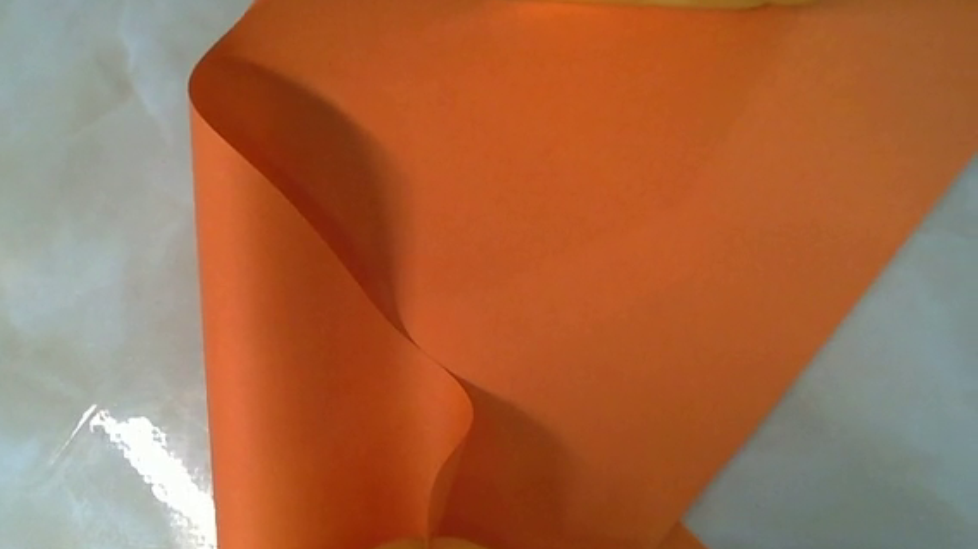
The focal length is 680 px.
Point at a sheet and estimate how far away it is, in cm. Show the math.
Location: (634, 224)
Opposite edges: (203, 293), (900, 244)
Span in the image = √((900 - 203)² + (293 - 244)²) = 699 px
Physical span ≈ 9.7 cm
Distance from the camera = focal length · physical span / span in the image = 680 · 9.7 / 699 = 9.4 cm
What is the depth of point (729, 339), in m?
0.090
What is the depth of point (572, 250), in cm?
9.4
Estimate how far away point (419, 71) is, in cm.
10.0
